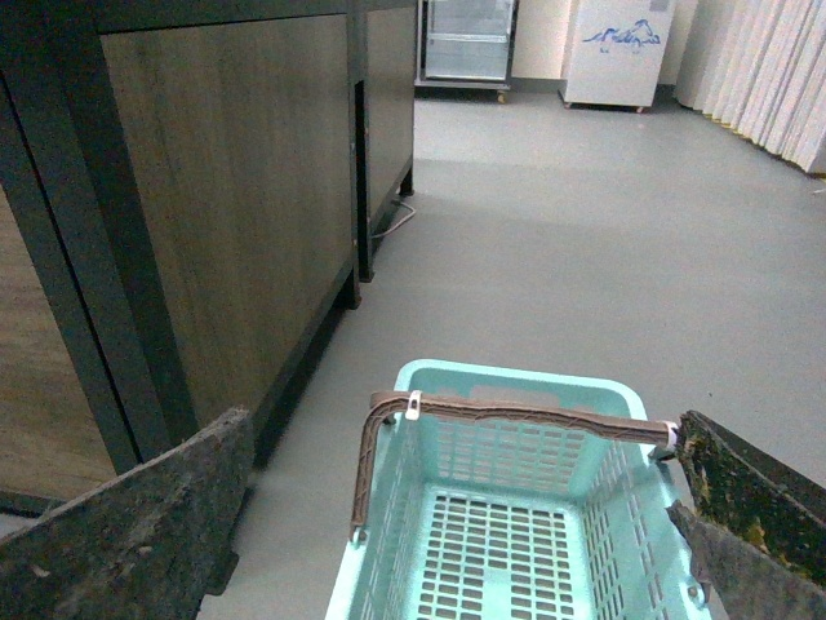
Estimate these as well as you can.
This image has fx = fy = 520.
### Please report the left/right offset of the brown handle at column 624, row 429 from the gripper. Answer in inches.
Right by 6.1 inches.

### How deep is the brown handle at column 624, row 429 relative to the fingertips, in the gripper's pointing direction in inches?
Around 8.7 inches.

